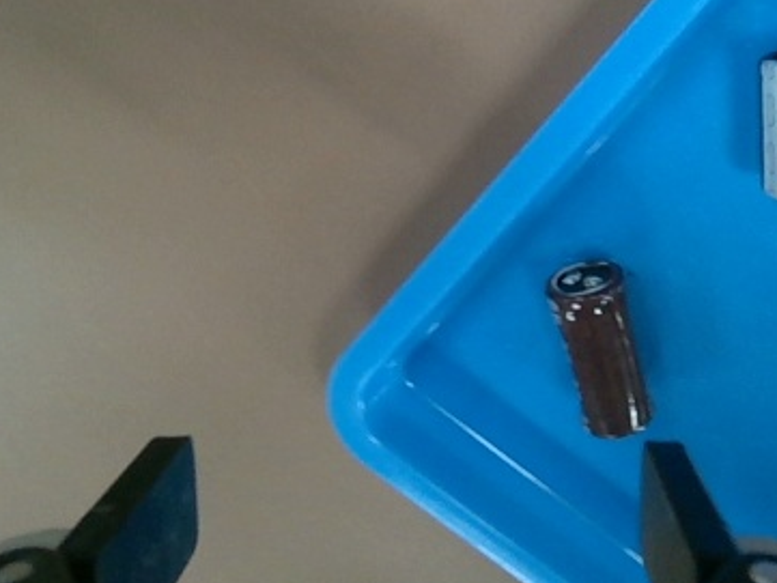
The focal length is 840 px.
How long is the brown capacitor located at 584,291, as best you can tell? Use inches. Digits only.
2.6
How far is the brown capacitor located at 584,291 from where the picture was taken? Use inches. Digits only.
11.8
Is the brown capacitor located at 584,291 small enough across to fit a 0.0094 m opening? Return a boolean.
False
